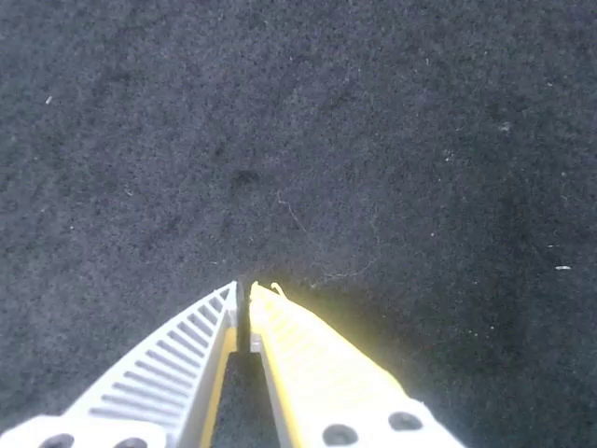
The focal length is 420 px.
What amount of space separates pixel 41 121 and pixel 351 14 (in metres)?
0.117

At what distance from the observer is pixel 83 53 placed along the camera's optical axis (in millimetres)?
154

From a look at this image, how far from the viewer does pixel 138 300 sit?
0.479 feet

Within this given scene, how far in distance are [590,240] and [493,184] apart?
3.8cm

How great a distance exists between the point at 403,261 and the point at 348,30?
8.4 cm

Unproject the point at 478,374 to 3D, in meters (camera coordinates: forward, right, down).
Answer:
(0.140, 0.063, 0.052)

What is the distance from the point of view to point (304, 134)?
0.489ft

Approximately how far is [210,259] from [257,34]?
8.3cm

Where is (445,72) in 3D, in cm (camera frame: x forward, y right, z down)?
(15.0, 5.5, -5.1)

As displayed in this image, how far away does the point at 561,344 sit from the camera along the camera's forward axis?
142 mm

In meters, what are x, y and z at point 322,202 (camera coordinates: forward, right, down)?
(0.147, 0.012, -0.006)

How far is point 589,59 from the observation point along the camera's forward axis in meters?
0.151

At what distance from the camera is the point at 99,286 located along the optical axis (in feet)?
0.482

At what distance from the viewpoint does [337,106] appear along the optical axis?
150mm

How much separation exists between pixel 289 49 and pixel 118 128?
2.65 inches

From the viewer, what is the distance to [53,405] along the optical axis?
0.462 feet

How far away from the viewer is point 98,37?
0.507 feet

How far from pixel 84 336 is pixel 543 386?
0.507ft
